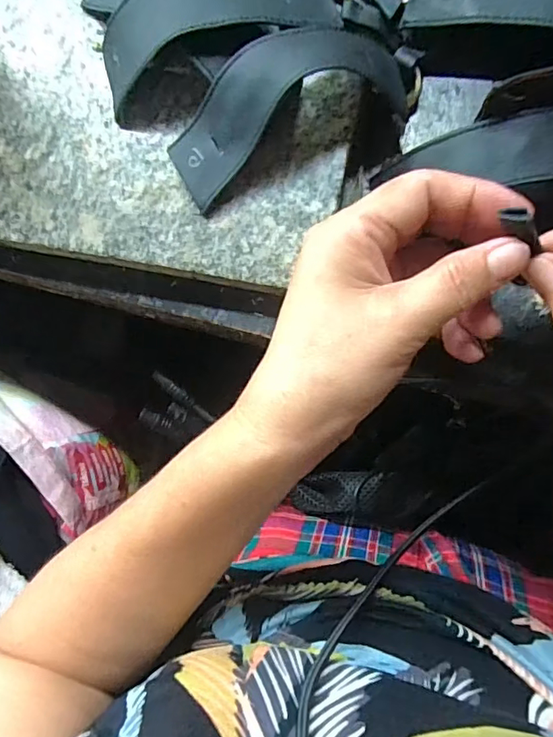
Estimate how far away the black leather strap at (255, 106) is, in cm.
23.5
